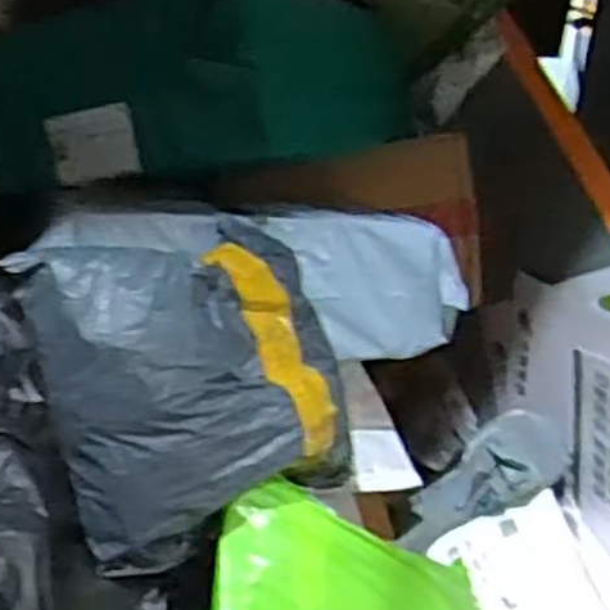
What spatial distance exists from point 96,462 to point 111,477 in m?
0.011

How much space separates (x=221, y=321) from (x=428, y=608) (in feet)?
0.865

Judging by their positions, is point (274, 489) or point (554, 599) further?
point (554, 599)

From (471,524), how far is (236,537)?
0.921 feet

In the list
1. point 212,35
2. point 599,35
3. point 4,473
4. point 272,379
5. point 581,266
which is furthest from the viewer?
point 599,35

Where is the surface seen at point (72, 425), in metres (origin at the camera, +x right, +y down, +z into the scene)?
(-0.122, 0.064, 0.511)

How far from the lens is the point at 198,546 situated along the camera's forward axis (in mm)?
582

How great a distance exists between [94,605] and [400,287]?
0.309 metres

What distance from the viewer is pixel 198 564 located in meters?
0.584

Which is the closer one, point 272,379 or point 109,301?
point 109,301

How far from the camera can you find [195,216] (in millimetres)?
667

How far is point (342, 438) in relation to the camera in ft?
2.131

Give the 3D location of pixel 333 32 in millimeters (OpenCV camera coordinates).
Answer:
(22, -220, 798)

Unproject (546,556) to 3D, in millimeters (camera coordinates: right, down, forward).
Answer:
(183, 192, 766)

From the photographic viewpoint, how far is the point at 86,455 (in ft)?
1.689

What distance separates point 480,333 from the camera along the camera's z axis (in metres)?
0.982

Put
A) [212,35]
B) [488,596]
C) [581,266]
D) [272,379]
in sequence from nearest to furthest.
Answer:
[272,379], [212,35], [488,596], [581,266]

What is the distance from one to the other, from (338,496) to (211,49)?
0.375m

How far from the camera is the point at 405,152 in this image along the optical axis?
0.896 metres

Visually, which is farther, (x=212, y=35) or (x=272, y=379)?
(x=212, y=35)

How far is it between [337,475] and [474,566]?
0.634 feet

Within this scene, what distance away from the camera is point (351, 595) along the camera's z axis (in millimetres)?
614

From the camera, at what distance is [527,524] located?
78.1 centimetres
